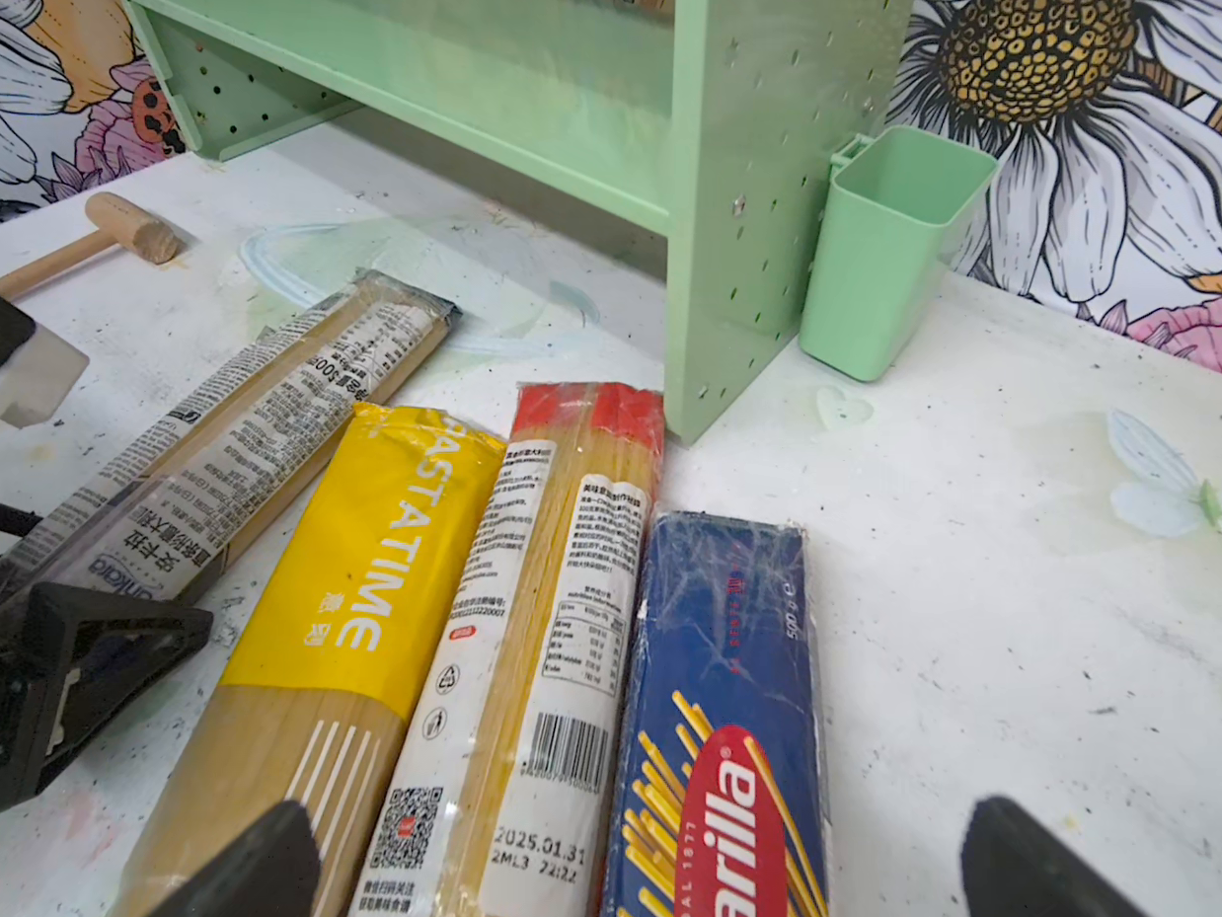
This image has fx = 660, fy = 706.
Question: Scanning the photo from its left edge to its right, does the centre come after or before the small green cup near (911, 178)?
Answer: Before

Question: Is the left half of the image free of the small green cup near (911, 178)?
Answer: Yes

